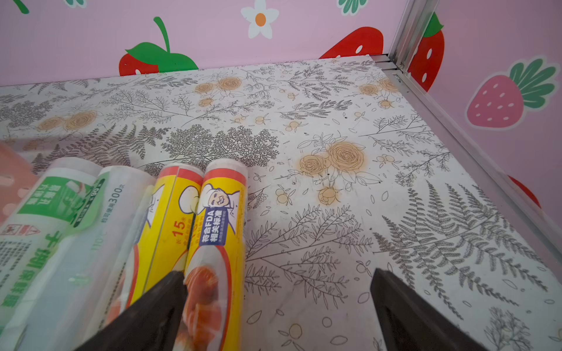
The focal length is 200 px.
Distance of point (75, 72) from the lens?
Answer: 37.3 cm
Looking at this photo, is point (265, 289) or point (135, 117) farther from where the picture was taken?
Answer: point (135, 117)
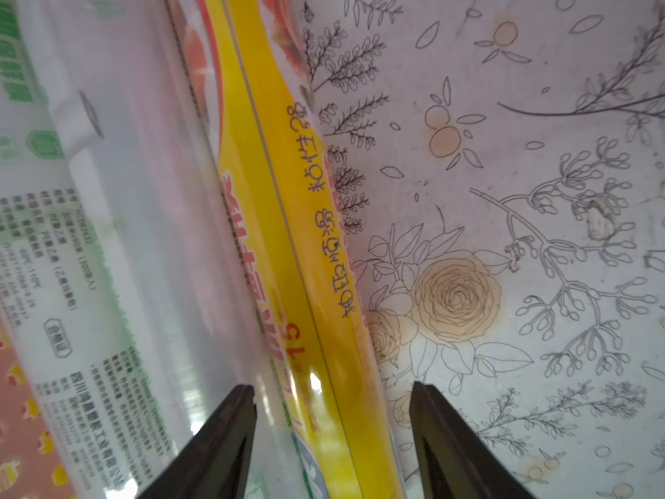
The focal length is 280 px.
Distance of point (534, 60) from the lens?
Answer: 11.0 cm
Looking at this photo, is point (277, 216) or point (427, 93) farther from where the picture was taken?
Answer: point (427, 93)
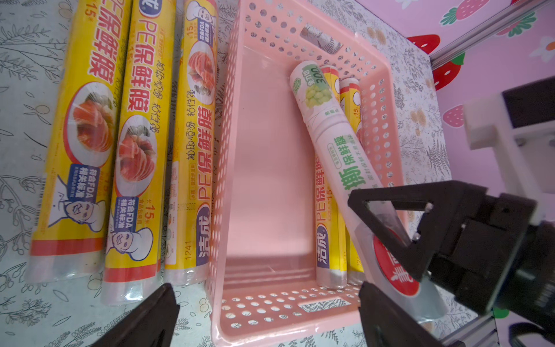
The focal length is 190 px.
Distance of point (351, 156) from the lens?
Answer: 21.8 cm
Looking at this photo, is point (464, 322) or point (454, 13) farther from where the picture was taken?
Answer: point (454, 13)
